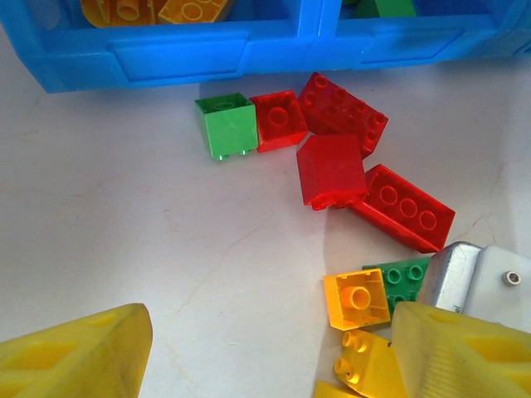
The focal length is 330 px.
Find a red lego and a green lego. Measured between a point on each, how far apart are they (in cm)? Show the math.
Red lego: at (395, 206), depth ≈ 21.3 cm
Green lego: at (227, 116), depth ≈ 19.4 cm
Gap in the image plane ≈ 12.0 cm
Depth gap = 21.3 − 19.4 = 1.9 cm
Total distance = √(gap in the image plane² + depth gap²) = √(12.0² + 1.9²) = 12.1 cm
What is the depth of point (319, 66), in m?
0.217
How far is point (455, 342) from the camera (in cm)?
6.7
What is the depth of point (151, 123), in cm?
21.2
